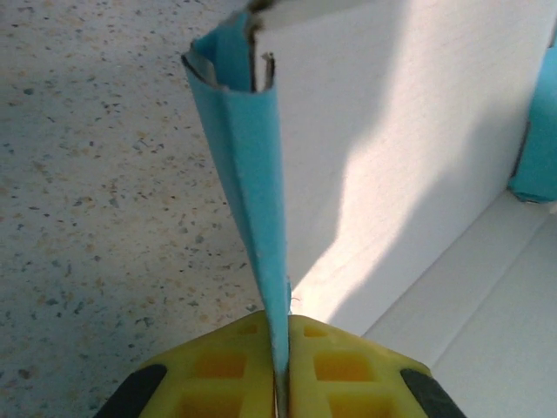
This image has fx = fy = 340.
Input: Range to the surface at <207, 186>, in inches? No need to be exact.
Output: 6 inches.
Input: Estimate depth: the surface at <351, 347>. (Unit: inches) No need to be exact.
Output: 3 inches.
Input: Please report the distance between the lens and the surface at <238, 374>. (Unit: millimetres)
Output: 70 millimetres.
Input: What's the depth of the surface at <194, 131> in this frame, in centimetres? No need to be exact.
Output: 16 centimetres.
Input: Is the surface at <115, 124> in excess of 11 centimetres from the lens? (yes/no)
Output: Yes.
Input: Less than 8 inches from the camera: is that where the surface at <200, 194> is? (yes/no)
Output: Yes.
